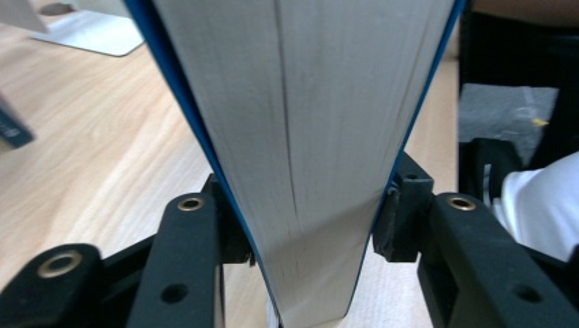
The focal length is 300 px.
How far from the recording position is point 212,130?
0.172ft

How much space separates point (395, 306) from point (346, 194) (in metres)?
0.119

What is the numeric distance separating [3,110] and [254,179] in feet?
0.837

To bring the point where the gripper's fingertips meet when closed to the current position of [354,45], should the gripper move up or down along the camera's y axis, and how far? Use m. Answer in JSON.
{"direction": "up", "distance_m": 0.020}

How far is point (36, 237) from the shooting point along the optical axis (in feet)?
0.594

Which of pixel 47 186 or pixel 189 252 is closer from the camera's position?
pixel 189 252

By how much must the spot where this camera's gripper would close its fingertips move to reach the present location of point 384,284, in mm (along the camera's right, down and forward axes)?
(44, 66, 56)

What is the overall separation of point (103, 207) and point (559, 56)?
1.577 ft

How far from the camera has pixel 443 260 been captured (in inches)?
2.85

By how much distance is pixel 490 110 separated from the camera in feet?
4.352

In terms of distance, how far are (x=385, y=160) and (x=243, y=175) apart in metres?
0.032

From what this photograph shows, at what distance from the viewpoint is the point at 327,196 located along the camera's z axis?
0.072 m

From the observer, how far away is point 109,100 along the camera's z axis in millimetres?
272

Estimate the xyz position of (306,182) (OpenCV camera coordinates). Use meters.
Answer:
(0.004, 0.004, 0.067)

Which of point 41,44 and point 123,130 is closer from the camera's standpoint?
point 123,130

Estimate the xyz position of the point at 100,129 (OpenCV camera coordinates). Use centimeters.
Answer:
(-15.8, -2.9, 24.6)

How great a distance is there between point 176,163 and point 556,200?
0.293m

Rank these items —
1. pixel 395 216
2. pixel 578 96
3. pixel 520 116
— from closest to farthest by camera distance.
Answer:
pixel 395 216 < pixel 578 96 < pixel 520 116

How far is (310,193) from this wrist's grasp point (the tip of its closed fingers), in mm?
42

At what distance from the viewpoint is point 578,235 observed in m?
0.204

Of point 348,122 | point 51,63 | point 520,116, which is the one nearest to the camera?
point 348,122

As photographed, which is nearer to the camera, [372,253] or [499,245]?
[499,245]

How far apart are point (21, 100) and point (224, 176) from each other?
0.316 meters

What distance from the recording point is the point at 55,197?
200 mm

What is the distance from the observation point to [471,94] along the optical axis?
140.2 cm

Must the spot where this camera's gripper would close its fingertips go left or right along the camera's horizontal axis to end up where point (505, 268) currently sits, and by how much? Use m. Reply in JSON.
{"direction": "right", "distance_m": 0.030}

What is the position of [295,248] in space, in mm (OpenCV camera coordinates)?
(2, 24, 85)
